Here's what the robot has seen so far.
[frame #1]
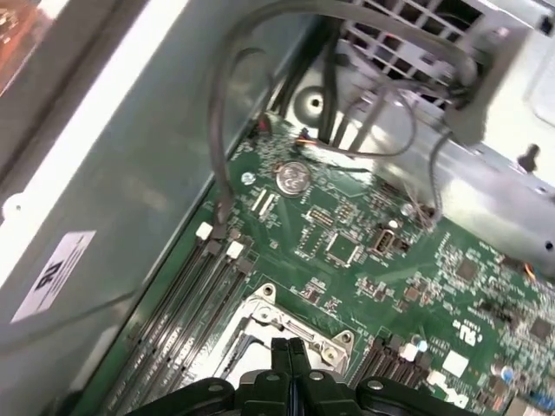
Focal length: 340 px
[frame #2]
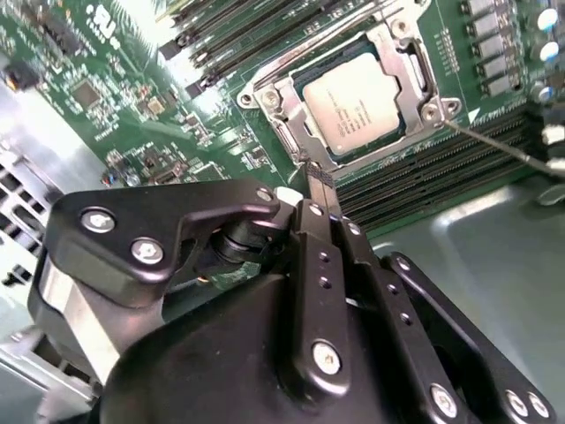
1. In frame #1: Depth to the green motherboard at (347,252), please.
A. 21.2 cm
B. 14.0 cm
A
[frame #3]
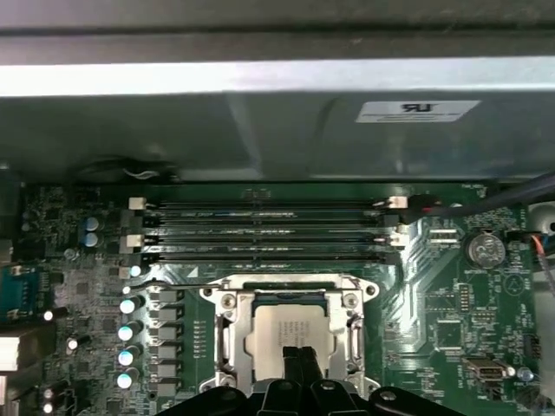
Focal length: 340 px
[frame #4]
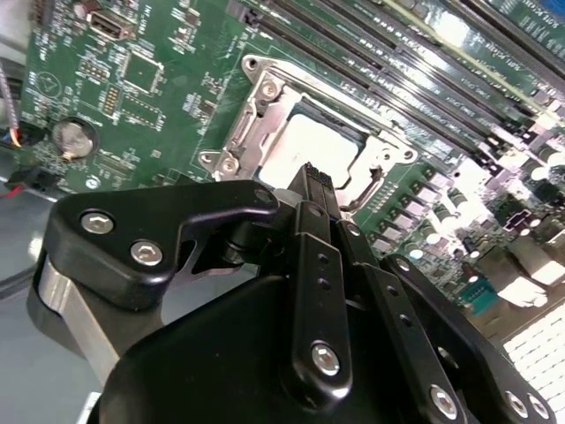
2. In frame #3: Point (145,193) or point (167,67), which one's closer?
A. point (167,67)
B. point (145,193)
A
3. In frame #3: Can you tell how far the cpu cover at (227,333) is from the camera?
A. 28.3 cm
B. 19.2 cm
B
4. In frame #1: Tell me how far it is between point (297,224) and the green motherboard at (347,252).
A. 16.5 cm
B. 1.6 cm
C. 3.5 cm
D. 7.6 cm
C
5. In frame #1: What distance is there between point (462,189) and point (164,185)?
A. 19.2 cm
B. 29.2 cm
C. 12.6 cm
A
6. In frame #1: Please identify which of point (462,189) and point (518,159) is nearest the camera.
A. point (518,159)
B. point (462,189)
A
